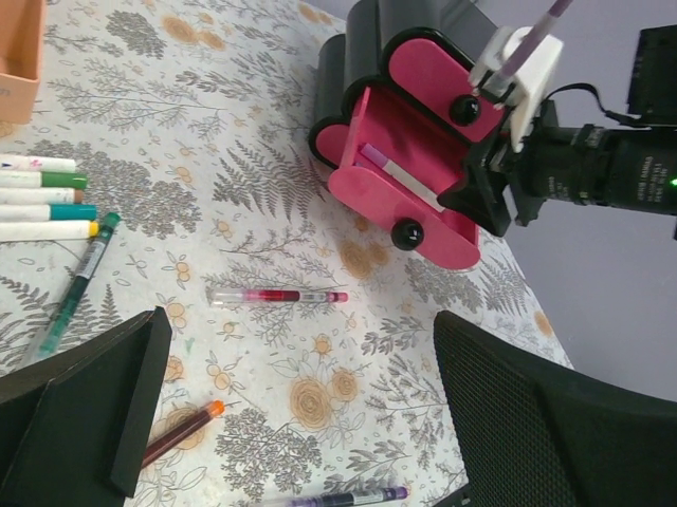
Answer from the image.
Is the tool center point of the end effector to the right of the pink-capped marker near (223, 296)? yes
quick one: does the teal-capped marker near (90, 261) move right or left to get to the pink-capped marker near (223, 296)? right
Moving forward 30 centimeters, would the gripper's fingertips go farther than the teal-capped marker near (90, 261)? yes
